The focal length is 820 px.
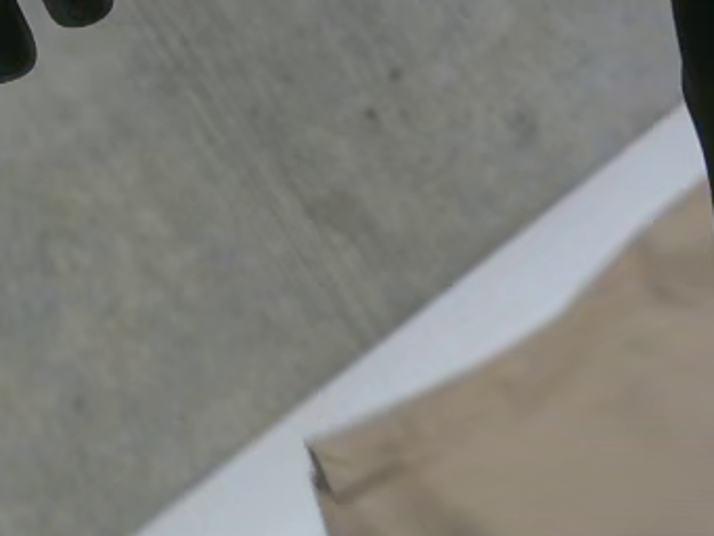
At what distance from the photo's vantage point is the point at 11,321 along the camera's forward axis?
0.563 metres

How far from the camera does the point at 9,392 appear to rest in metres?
0.562

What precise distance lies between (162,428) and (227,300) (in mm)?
105

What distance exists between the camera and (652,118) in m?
0.745

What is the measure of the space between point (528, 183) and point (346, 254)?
0.174m

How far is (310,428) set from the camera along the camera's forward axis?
570 mm

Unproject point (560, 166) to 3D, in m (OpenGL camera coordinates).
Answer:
(0.174, 0.087, -0.714)

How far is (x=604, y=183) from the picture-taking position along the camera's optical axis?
0.676 metres

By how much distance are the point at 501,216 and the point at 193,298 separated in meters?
0.265

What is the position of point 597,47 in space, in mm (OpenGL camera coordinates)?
(211, 194, -728)

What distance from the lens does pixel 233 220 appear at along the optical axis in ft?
2.026

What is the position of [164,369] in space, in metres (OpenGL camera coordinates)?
(-0.142, -0.075, -0.599)

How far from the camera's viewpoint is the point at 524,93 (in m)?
0.703

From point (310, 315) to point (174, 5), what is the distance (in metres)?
0.255

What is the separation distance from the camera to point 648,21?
0.746 meters

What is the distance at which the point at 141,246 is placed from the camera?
1.949ft

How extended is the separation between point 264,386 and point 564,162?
320mm

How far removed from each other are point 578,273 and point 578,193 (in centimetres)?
18.3
